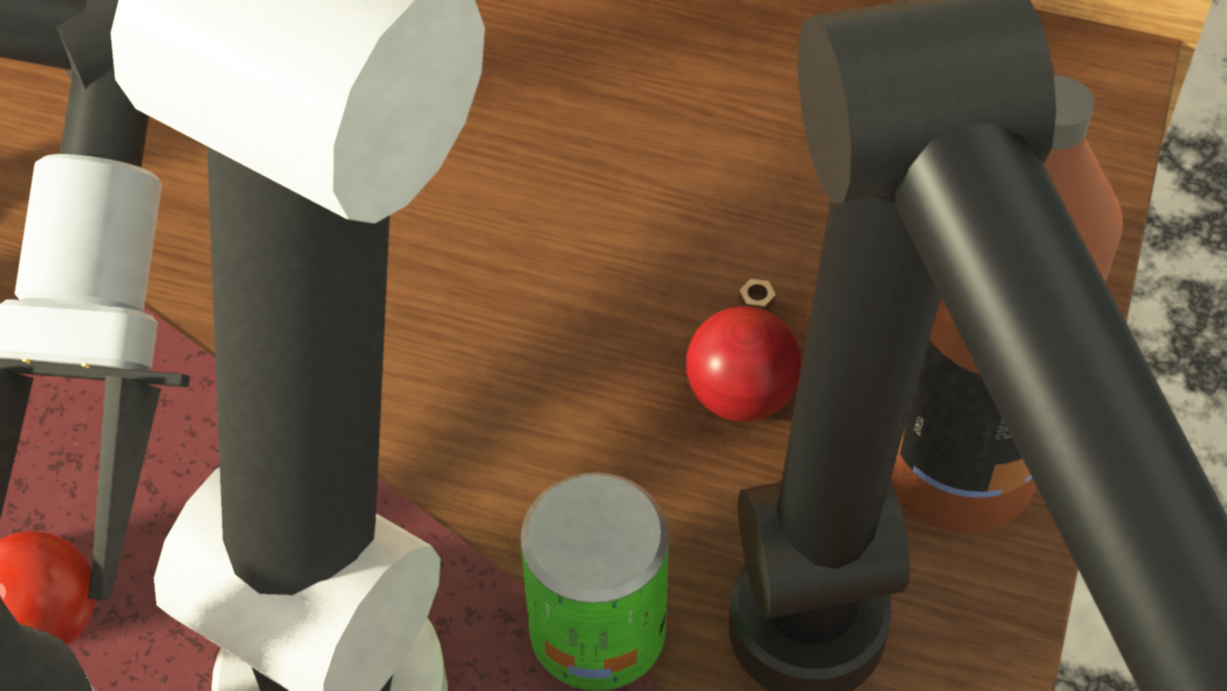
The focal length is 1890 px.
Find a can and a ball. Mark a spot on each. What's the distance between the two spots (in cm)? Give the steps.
Can: pixel (596, 580), depth ≈ 92.6 cm
Ball: pixel (743, 364), depth ≈ 106.2 cm
Gap in the image plane ≈ 13.3 cm
Depth gap = 106.2 - 92.6 = 13.6 cm
Straight-line distance = √(gap in the image plane² + depth gap²) = √(13.3² + 13.6²) = 19.0 cm
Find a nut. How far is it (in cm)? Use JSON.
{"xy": [758, 289], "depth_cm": 116.2}
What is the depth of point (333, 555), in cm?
84.1
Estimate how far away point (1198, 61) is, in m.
2.310
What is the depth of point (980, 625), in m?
1.034
